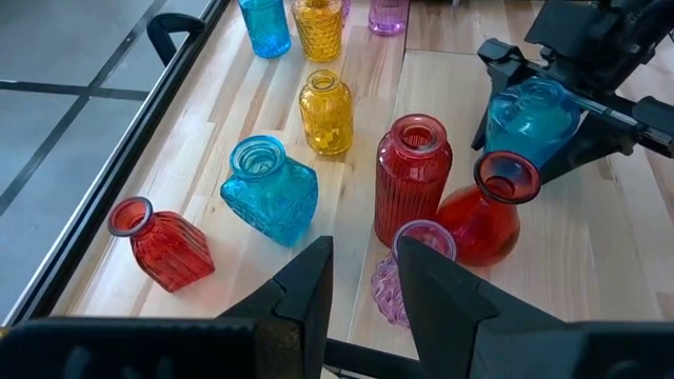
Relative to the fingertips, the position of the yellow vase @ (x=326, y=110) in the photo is higher.
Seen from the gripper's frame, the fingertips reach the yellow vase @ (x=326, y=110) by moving 2.4 centimeters left, 1.3 centimeters up and 28.3 centimeters forward.
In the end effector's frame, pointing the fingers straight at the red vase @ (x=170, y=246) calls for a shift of 16.4 centimeters left and 9.6 centimeters down.
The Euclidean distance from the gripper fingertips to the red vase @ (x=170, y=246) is 25.8 centimeters.
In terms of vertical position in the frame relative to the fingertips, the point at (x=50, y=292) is further down.
